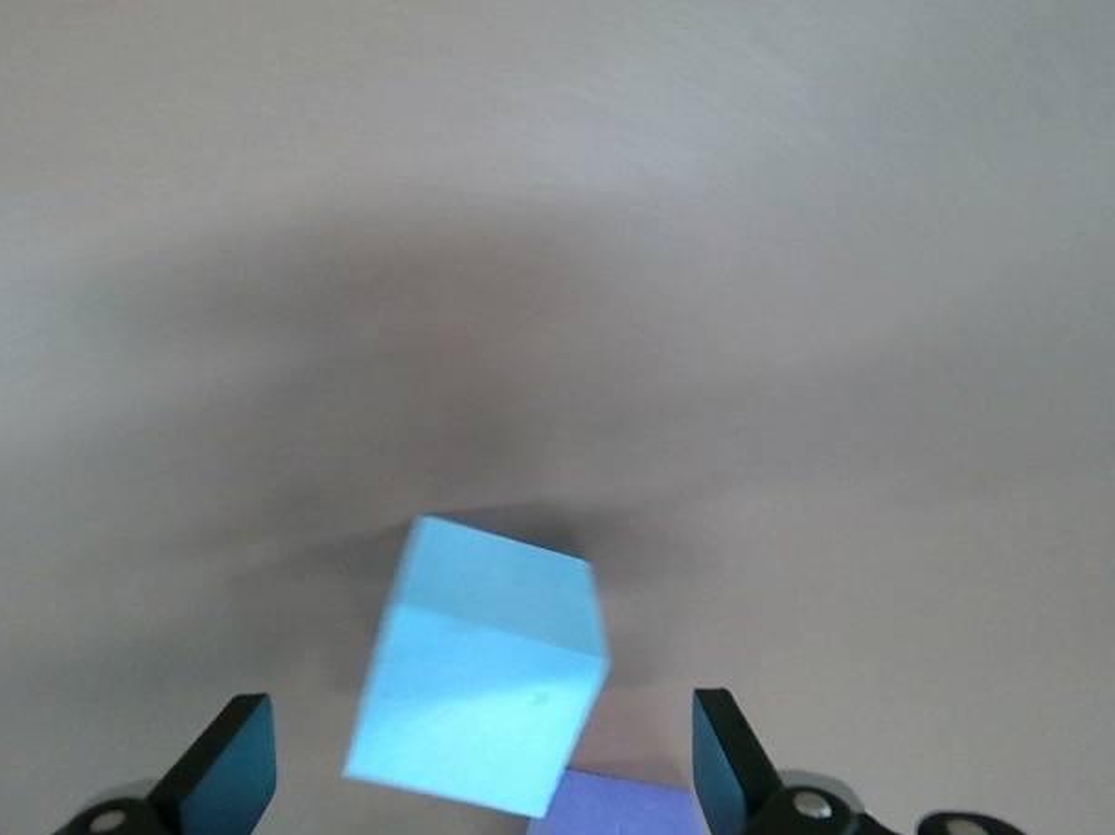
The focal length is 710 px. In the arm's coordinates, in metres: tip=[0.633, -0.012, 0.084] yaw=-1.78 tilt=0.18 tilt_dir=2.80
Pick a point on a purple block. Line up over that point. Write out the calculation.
Purple block: pixel (609, 828)
Where the gripper would land: (497, 588)
Gap right in the picture ≈ 0.038 m
Gap up in the picture ≈ -0.106 m
Picture right, in the arm's axes = (cos(yaw), sin(yaw)) = (cos(-1.78), sin(-1.78)) = (-0.208, -0.978)
Picture up, in the arm's axes = (-sin(yaw), cos(yaw)) = (0.978, -0.208)
Move = gap right × picture right + gap up × picture up = 0.038 × (-0.208, -0.978) + (-0.106) × (0.978, -0.208) = (-0.112, -0.015) m
New position = tip + move = (0.633, -0.012) + (-0.112, -0.015) = (0.521, -0.027) m
Distance to move = √((-0.112)² + (-0.015)²) = 0.113 m
Lined up already (within 0.02 m)? 0.113 ≥ 0.02, so no
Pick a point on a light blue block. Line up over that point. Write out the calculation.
Light blue block: pixel (486, 675)
Where the gripper would land: (497, 588)
Gap right in the picture ≈ -0.003 m
Gap up in the picture ≈ -0.021 m
Picture right, in the arm's axes = (cos(yaw), sin(yaw)) = (cos(-1.78), sin(-1.78)) = (-0.208, -0.978)
Picture up, in the arm's axes = (-sin(yaw), cos(yaw)) = (0.978, -0.208)
Move = gap right × picture right + gap up × picture up = -0.003 × (-0.208, -0.978) + (-0.021) × (0.978, -0.208) = (-0.020, 0.007) m
New position = tip + move = (0.633, -0.012) + (-0.020, 0.007) = (0.613, -0.005) m
Distance to move = √((-0.020)² + 0.007²) = 0.021 m
Lined up already (within 0.02 m)? 0.021 ≥ 0.02, so no
